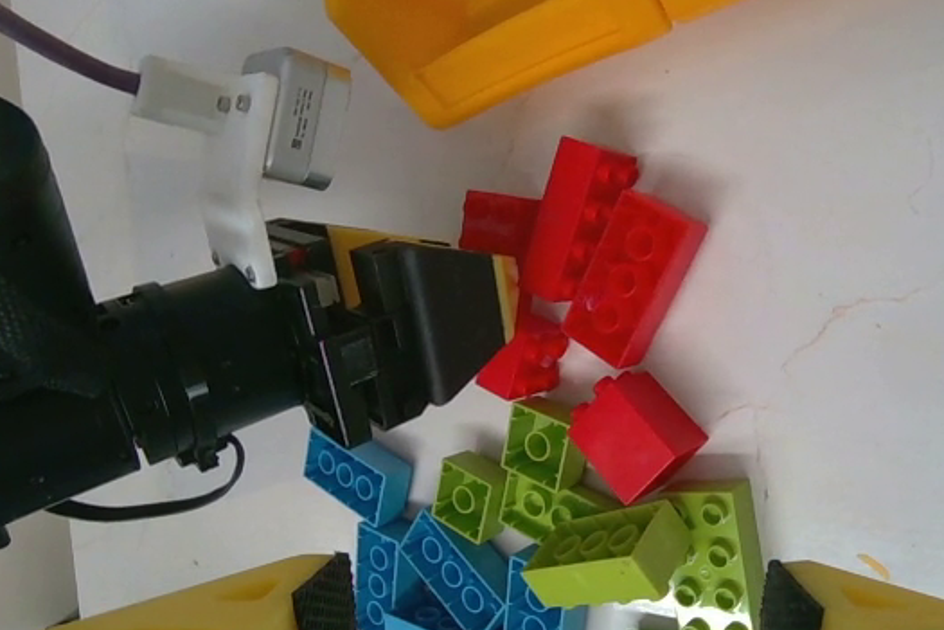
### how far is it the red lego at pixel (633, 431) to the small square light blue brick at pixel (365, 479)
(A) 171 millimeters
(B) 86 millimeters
A

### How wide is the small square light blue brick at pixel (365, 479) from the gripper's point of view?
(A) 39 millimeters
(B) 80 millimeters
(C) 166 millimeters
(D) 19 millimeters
A

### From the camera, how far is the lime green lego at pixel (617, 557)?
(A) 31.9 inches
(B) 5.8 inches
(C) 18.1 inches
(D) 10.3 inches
D

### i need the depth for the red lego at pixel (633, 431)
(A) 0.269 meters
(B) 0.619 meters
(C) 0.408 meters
A

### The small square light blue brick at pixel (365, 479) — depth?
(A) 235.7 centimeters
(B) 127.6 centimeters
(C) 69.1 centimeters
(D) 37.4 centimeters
D

